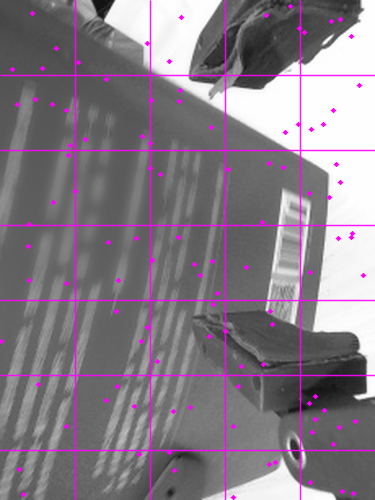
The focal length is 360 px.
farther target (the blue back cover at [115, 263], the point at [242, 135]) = point at [242, 135]
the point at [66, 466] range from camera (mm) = 119
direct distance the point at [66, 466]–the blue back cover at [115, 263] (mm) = 68
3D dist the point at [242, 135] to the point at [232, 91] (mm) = 130
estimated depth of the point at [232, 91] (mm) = 259
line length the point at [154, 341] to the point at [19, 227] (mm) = 63
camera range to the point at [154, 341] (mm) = 133
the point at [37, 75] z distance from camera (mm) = 96
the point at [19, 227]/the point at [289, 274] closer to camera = point at [19, 227]
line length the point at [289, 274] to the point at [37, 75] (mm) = 138
